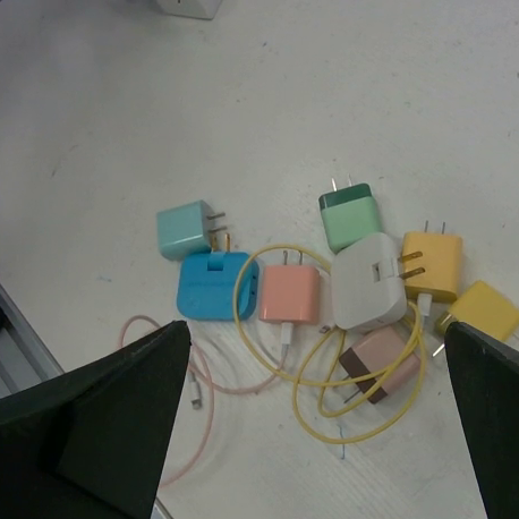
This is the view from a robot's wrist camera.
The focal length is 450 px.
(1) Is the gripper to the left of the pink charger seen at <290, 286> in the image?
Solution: No.
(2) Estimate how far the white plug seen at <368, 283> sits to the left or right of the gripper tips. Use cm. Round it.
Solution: The lateral offset of the white plug seen at <368, 283> from the gripper fingertips is 3 centimeters to the right.
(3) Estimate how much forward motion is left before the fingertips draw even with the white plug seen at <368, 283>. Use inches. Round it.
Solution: Moving straight along its axis, the tool tip reaches the level of the white plug seen at <368, 283> after 4 inches.
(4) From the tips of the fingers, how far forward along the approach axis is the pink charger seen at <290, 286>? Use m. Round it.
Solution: The pink charger seen at <290, 286> lies ahead of the gripper tips, along the gripper axis, by 0.13 meters.
